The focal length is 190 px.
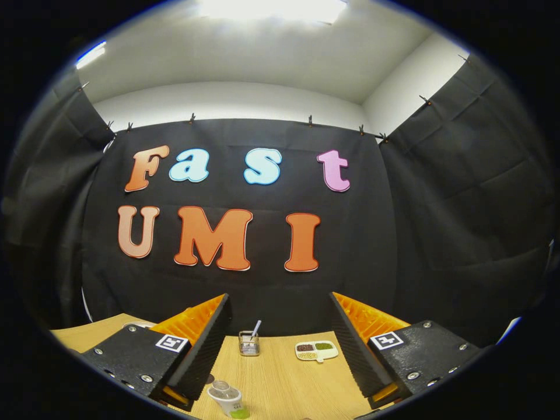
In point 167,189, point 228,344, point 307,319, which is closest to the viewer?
point 228,344

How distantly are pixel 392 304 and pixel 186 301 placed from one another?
99.5 cm

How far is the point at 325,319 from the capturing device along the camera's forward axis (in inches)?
27.74

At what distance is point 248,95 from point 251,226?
5.843ft

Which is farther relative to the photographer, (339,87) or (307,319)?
(339,87)

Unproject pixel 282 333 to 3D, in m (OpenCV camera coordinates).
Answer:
(0.012, 0.618, 0.668)

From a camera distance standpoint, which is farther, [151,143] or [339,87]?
[339,87]

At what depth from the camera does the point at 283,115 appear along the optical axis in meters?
1.664

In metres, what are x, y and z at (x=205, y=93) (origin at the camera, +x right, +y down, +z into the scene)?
(-0.830, -1.507, 1.637)

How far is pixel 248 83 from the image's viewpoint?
1797mm

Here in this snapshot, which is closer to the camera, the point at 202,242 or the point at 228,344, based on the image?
the point at 228,344

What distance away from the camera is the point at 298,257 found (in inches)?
30.66

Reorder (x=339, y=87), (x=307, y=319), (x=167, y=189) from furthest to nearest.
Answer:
(x=339, y=87)
(x=167, y=189)
(x=307, y=319)

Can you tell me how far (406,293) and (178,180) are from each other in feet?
4.289

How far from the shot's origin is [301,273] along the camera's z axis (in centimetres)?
75.9

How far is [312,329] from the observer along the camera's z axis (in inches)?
27.00

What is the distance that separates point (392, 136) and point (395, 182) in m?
0.402

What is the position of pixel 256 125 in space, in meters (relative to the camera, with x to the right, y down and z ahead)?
(-0.136, -0.580, 1.038)

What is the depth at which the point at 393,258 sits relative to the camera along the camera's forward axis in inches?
32.24

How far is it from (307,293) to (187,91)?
2482mm

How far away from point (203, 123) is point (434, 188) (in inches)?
53.92

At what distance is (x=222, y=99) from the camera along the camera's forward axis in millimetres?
1636

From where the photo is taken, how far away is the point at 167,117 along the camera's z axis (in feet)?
4.742
